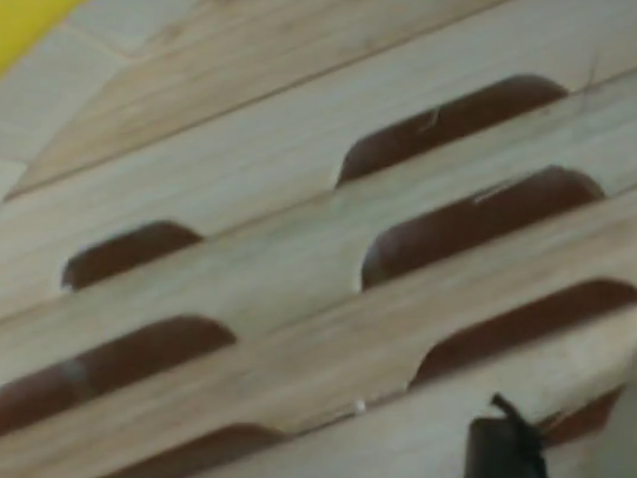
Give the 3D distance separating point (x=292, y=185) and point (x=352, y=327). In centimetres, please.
2.0 cm.
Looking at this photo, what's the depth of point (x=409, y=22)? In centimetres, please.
13.9 cm.
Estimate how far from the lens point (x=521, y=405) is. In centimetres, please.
13.8 cm.
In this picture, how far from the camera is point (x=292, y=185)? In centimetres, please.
13.9 cm.
